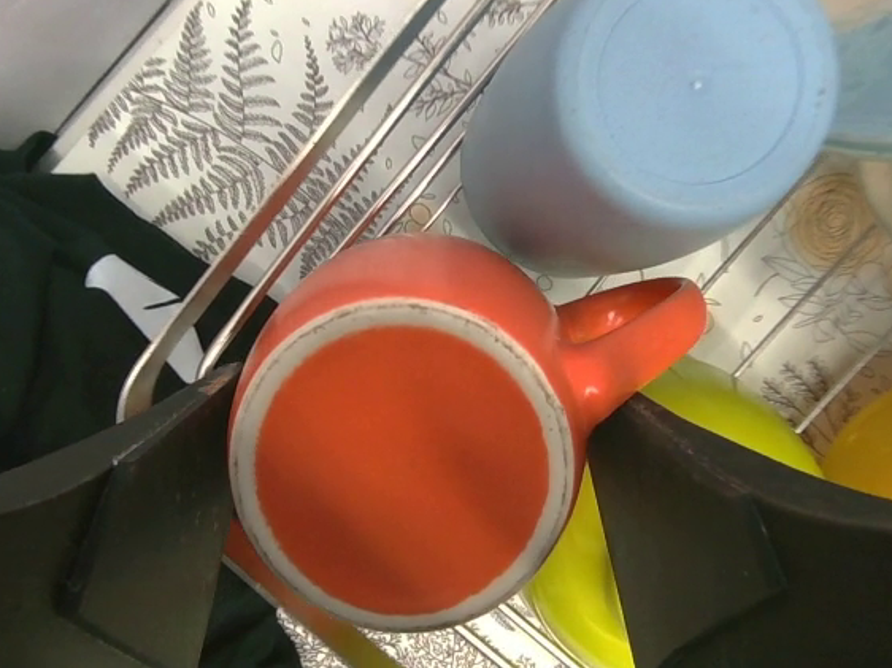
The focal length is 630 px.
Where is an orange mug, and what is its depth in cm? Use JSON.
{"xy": [421, 402], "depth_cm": 10.4}
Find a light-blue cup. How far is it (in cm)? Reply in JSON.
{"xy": [664, 103], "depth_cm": 11.0}
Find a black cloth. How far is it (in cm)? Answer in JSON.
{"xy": [32, 338], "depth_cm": 17.5}
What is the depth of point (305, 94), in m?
0.247
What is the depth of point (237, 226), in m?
0.252
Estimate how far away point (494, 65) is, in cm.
24.1
